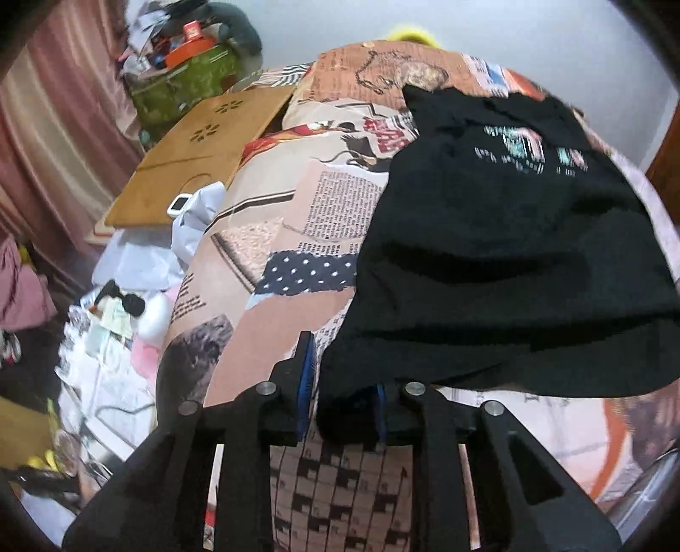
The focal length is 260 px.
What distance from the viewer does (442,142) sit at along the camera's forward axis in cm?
24.1

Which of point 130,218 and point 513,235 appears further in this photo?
point 130,218

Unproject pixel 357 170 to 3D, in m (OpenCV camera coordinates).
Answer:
(0.017, -0.107, 0.254)

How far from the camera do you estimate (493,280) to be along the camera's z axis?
0.15m

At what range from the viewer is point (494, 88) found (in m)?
0.42

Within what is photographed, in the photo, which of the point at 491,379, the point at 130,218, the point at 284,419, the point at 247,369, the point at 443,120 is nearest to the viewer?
the point at 284,419

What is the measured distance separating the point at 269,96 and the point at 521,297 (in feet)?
2.32

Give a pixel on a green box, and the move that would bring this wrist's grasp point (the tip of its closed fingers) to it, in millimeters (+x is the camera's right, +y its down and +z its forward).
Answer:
[183, 80], offset (-791, -1010, 731)

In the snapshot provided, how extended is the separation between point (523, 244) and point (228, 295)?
226mm

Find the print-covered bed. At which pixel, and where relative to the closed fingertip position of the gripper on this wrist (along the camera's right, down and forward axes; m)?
[297, 212], offset (-0.039, -0.092, 0.101)

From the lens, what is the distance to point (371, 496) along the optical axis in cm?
8.6

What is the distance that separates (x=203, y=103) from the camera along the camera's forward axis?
0.60 metres

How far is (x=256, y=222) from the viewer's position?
9.06 inches

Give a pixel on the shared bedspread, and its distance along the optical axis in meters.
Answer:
(272, 221), 0.229 meters

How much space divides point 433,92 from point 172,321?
52.8cm

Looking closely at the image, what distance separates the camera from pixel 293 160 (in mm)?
269

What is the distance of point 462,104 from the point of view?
337 mm

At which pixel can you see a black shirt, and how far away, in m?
(502, 254), 0.149 m

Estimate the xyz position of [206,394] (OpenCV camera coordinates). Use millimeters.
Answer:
(-85, 76, 138)

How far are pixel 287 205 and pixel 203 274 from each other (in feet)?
0.33

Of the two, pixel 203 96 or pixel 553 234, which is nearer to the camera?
pixel 553 234
